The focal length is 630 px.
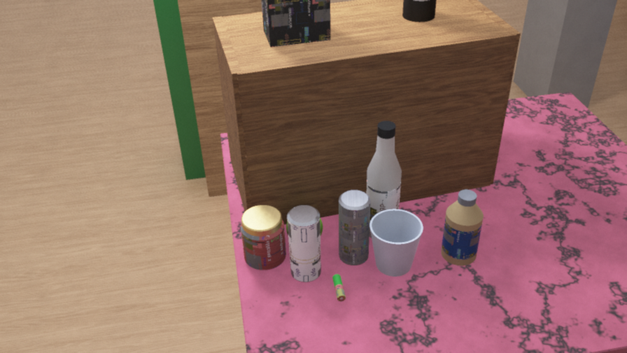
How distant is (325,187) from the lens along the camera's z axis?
3.843 ft

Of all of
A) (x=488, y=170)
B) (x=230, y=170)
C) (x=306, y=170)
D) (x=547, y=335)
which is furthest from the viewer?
(x=230, y=170)

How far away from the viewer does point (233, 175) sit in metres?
1.331

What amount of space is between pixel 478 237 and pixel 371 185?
202 millimetres

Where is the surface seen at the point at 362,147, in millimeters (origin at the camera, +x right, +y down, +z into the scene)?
(89, -53, 1139)

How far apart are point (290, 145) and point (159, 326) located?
127.6cm

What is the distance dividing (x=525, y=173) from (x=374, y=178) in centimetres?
41.2

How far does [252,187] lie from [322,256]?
17.8 centimetres

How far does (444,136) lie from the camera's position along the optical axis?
3.850ft

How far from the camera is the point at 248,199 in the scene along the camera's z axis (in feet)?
3.761

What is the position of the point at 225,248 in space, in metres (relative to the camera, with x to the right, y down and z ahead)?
(-0.342, 0.282, 2.435)

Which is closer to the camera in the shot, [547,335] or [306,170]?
[547,335]

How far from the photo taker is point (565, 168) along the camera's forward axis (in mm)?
1321

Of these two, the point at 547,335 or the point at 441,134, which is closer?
the point at 547,335

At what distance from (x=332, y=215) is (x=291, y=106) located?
0.871ft

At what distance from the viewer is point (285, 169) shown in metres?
1.124

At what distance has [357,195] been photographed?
1050 millimetres

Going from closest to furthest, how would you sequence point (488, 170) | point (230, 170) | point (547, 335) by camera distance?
point (547, 335) < point (488, 170) < point (230, 170)

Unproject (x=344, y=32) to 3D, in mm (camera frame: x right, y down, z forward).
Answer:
(55, -255, 1111)

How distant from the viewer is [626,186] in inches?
49.84

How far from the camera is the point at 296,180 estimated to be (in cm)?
114.4

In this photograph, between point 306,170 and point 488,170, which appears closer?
point 306,170

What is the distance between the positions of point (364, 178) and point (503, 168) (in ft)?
1.114
